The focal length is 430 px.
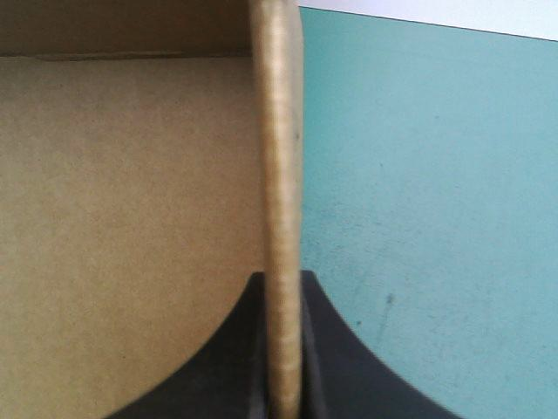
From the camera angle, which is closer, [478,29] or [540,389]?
[540,389]

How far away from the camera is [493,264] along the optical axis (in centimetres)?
41.8

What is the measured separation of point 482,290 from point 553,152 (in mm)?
173

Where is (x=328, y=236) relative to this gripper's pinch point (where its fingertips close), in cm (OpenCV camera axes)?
(5.2, 1.8, 33.1)

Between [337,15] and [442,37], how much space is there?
0.459ft

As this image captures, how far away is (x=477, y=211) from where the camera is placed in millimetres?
443

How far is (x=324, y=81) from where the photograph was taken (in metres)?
0.543

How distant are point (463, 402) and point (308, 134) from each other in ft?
1.014

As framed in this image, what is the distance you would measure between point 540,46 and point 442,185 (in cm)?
22.4

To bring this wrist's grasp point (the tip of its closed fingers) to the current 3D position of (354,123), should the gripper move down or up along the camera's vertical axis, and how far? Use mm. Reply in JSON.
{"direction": "up", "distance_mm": 110}

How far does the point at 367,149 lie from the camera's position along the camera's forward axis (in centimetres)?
49.2

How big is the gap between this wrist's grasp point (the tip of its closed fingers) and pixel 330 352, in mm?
44

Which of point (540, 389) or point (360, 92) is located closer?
point (540, 389)

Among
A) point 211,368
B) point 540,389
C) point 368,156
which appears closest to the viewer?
point 211,368

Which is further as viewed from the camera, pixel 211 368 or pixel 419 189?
pixel 419 189

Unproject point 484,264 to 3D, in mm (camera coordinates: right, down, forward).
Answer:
(199, 72, 419)

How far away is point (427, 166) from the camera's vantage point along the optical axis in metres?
0.472

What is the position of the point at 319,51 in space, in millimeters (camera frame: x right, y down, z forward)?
(54, -181, 566)

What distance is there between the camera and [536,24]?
1.735ft

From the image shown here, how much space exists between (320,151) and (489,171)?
0.594 feet

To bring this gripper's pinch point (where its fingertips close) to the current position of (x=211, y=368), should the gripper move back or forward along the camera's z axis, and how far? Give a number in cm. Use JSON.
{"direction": "back", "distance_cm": 4.9}

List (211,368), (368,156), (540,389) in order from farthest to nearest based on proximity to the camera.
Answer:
(368,156), (540,389), (211,368)

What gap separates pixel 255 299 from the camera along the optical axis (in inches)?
3.93

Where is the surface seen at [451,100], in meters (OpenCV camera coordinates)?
(0.201, -0.103, 0.504)

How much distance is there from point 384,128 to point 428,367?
0.840 ft

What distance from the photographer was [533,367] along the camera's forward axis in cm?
37.5

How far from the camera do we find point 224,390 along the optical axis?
0.066 m
